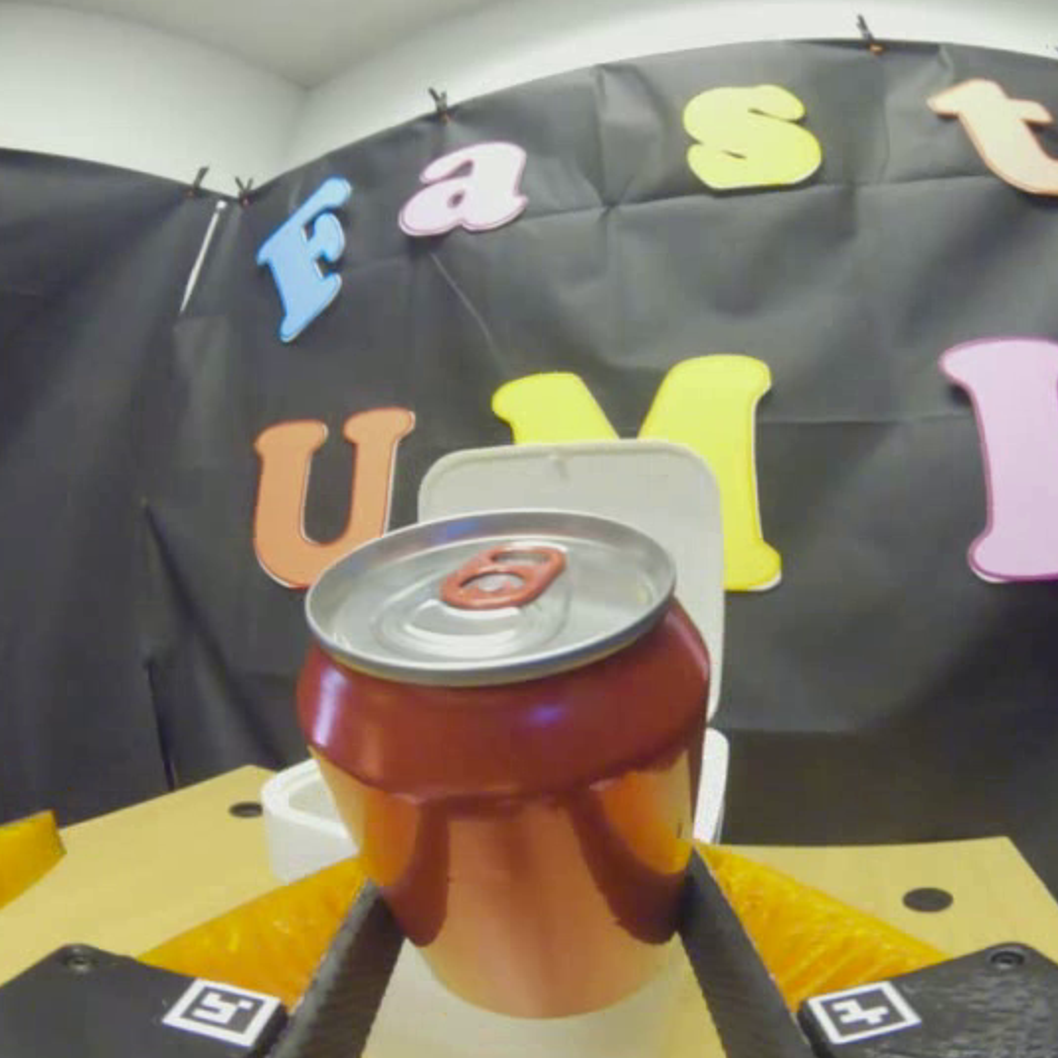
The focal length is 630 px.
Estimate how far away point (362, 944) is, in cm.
9.7
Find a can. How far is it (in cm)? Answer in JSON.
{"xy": [503, 685], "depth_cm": 7.7}
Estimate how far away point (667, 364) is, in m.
0.703
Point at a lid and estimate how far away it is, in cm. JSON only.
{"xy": [503, 596], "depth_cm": 8.8}
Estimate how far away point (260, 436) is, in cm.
97.0
